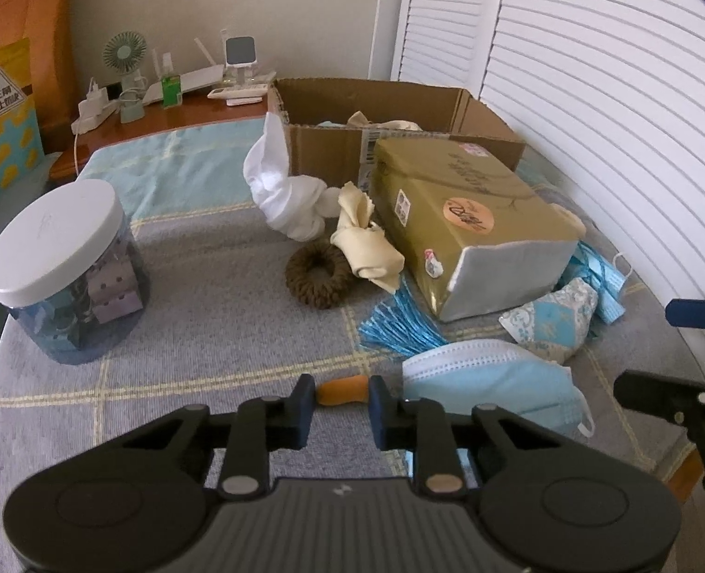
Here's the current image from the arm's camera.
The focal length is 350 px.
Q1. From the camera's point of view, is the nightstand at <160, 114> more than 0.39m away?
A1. yes

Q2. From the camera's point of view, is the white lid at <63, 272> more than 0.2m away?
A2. no

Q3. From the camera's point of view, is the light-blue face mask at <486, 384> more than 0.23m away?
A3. no

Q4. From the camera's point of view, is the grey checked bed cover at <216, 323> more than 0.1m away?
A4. yes

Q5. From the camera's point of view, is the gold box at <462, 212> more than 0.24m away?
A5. no

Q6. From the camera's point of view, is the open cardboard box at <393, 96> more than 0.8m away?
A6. no

